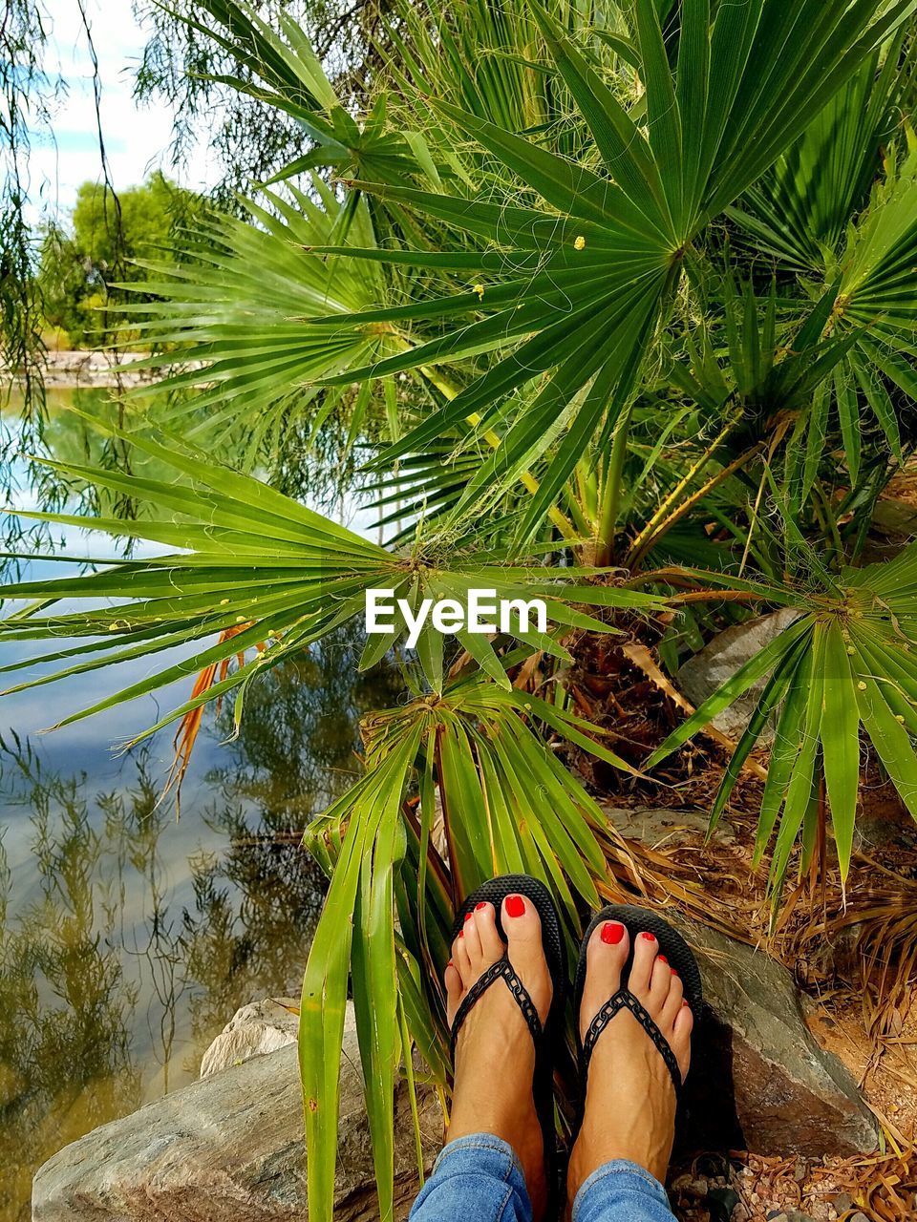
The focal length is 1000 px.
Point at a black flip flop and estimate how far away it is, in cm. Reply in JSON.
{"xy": [522, 999], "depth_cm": 76.8}
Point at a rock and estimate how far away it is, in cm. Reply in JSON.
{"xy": [763, 1062], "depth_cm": 70.0}
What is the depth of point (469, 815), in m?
0.68
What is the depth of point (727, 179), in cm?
54.5
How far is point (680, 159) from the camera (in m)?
0.52
